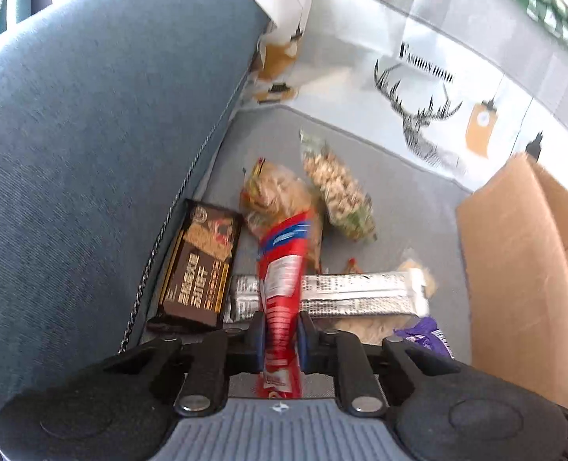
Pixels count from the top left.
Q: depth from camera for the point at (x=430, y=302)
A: 26.2 cm.
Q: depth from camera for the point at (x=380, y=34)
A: 37.3 cm.
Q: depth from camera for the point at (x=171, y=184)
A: 18.6 cm.
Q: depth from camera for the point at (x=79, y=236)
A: 9.2 cm.
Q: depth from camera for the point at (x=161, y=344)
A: 8.3 cm.
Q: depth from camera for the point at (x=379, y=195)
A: 32.0 cm.
